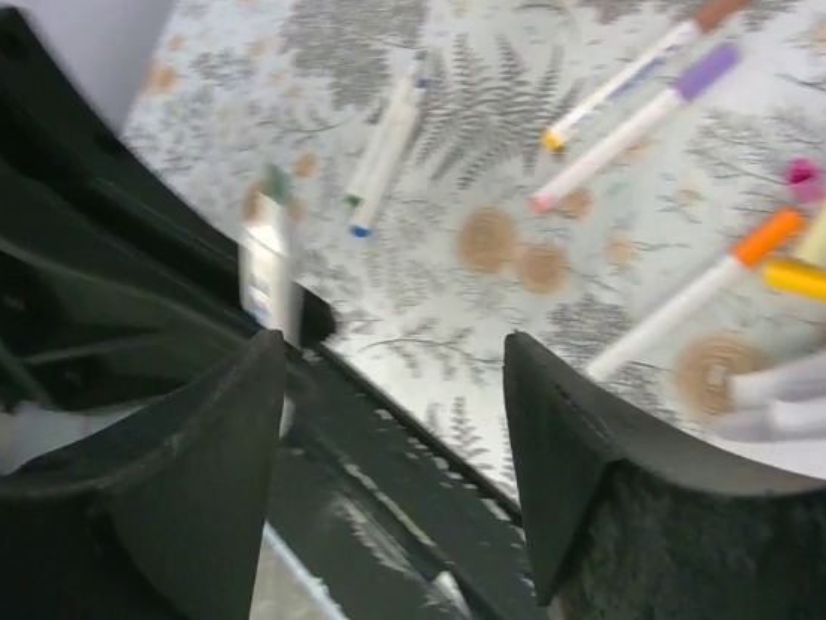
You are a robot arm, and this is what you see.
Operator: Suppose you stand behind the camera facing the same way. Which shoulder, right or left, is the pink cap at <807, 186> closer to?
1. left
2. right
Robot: 2.
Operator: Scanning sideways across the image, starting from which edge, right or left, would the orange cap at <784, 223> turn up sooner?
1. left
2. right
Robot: 2.
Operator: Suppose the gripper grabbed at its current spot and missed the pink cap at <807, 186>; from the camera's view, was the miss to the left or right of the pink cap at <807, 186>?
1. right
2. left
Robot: 2.
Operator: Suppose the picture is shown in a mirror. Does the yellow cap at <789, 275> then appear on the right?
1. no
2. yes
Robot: 1.
